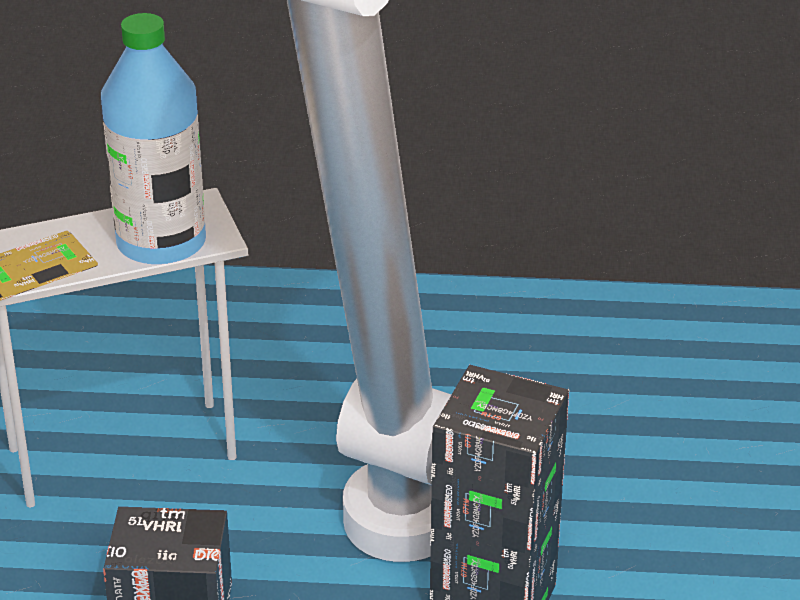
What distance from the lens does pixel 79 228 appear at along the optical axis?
5.071ft

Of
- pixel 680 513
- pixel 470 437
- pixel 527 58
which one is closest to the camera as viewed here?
pixel 470 437

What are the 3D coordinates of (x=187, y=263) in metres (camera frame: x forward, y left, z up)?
(1.515, 0.161, 0.028)

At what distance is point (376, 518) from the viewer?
1.549 meters

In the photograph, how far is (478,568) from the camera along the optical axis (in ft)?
4.769

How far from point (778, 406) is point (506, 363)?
0.778ft

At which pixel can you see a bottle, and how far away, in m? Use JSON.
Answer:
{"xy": [153, 149], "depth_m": 1.446}

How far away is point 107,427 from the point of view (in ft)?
5.534

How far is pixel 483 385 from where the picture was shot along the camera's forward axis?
1.424 m

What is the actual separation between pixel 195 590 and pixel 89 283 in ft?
0.793

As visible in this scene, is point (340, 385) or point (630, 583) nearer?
point (630, 583)

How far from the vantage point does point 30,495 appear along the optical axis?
1.602m

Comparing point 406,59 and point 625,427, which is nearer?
point 625,427

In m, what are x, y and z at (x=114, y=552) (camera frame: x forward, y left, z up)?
(1.459, 0.208, -0.184)

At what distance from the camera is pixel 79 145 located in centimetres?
365.4

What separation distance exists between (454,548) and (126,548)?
24.0 centimetres

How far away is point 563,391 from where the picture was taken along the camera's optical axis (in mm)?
1418

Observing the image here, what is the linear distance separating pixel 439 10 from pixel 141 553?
2721mm
